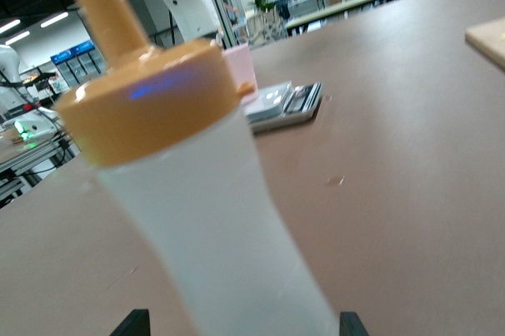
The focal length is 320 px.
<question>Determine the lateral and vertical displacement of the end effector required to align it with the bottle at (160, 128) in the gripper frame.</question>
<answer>left: 1.9 centimetres and up: 8.8 centimetres</answer>
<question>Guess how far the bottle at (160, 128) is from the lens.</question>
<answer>8.7 centimetres</answer>
